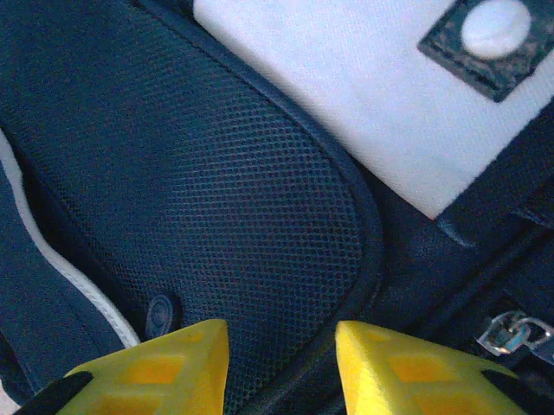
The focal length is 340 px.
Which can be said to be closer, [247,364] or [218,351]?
[218,351]

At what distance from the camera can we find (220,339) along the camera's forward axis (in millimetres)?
82

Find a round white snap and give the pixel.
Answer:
[496, 27]

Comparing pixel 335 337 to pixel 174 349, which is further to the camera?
pixel 335 337

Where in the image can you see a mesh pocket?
(216, 199)

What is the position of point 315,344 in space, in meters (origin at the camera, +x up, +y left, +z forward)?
(-0.038, -0.011, 0.097)

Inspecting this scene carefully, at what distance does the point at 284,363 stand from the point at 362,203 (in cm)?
5.2

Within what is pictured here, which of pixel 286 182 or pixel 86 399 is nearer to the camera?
pixel 86 399

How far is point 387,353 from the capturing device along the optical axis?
70 millimetres

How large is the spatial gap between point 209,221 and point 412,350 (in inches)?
2.87

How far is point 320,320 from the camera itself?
97mm

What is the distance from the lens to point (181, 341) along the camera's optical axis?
0.077 meters

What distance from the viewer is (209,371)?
0.233ft

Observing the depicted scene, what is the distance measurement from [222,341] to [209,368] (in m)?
0.013

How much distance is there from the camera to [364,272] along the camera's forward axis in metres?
0.094

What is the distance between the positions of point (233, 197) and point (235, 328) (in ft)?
0.140

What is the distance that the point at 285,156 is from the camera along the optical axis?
10.4 cm

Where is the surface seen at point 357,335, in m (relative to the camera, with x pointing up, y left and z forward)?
(-0.029, -0.018, 0.078)

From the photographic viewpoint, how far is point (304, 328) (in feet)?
0.325
